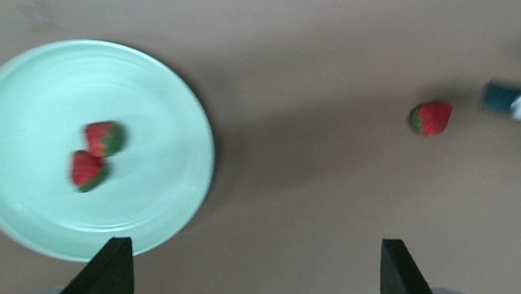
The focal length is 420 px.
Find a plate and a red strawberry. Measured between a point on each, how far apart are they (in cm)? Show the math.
Plate: pixel (27, 115), depth: about 35.8 cm
Red strawberry: pixel (90, 170), depth: about 35.8 cm
Gap across the image: about 7.2 cm
Depth gap = 35.8 - 35.8 = 0.0 cm
Distance = sqrt(gap across the image^2 + depth gap^2) = sqrt(7.2^2 + 0.0^2) = 7.2 cm
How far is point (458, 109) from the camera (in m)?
0.426
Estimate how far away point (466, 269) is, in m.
0.464
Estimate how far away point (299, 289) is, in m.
0.436
